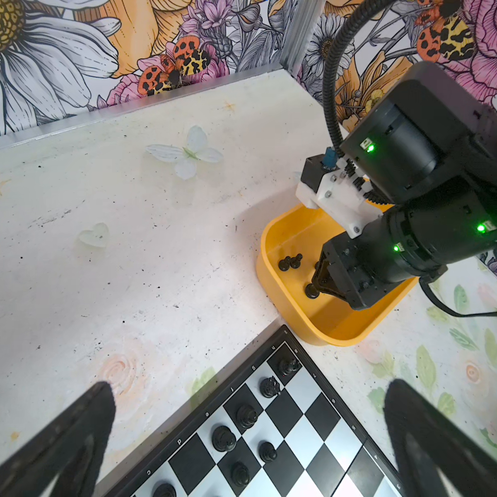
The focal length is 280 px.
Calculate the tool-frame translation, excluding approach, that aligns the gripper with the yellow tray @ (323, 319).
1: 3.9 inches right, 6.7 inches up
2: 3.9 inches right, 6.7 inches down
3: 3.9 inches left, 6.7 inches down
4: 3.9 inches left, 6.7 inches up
2
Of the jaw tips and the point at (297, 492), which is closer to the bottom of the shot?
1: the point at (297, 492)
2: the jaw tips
1
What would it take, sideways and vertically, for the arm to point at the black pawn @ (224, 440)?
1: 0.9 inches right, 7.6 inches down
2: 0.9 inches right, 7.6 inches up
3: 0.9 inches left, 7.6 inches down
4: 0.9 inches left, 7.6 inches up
3
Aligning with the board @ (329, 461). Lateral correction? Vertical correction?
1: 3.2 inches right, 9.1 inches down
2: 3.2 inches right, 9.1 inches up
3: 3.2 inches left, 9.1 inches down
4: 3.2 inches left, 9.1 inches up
1
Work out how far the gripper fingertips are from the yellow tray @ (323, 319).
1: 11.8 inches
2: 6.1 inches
1
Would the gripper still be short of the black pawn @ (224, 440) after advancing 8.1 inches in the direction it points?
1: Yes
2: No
2
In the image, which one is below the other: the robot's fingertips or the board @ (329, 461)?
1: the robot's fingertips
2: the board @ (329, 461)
2
